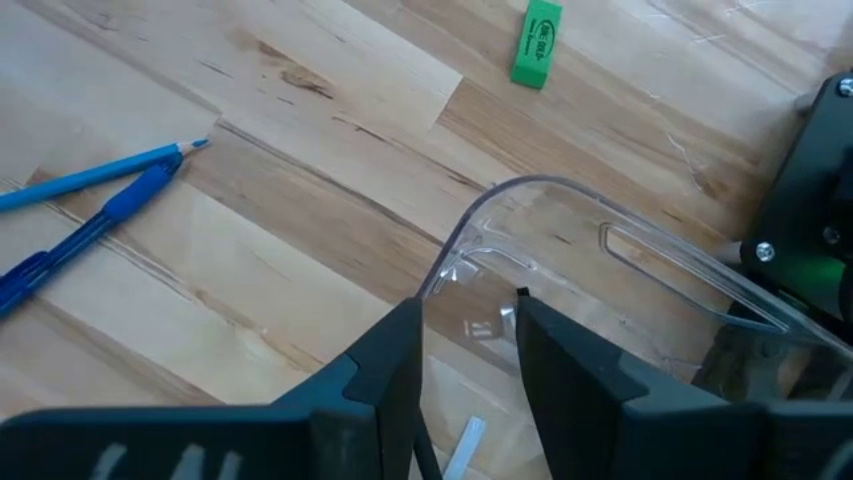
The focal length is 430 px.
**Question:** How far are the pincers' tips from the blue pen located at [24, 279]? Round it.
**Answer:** 9 inches.

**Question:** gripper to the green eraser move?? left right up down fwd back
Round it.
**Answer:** The fingertips need to go 2 inches to the right, 3 inches up and 7 inches forward.

